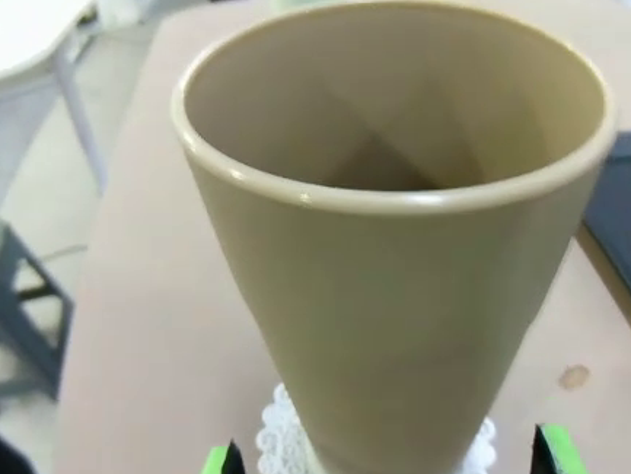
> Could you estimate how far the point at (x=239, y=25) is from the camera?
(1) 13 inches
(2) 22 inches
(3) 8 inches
(2)
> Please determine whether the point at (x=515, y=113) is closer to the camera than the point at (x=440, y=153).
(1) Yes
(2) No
(1)
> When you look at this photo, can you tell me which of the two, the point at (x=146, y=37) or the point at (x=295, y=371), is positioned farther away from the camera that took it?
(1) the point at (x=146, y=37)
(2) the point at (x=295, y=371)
(1)
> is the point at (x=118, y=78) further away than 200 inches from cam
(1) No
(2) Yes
(1)
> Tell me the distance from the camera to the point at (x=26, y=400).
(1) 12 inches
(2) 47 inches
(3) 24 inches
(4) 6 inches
(2)
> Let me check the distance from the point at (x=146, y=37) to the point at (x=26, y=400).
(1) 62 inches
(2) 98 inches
(2)
